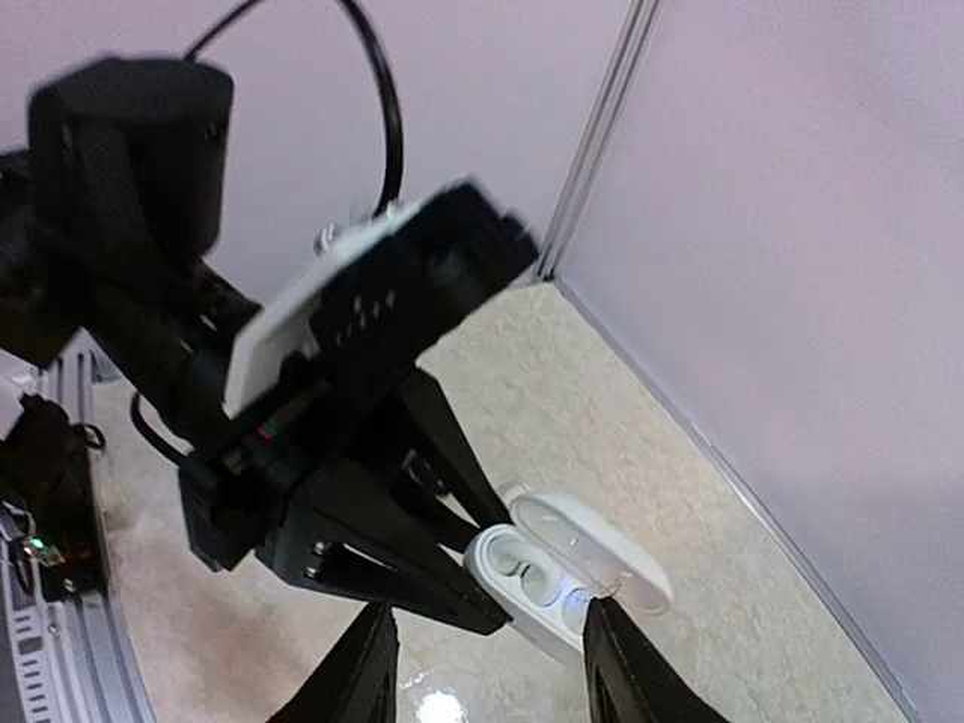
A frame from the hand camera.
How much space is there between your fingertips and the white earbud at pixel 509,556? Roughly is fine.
6 cm
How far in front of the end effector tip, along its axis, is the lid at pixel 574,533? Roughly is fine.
5 cm
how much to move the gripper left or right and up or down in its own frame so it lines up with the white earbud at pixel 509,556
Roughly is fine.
1 cm to the right, 3 cm down
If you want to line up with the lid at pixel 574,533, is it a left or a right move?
right
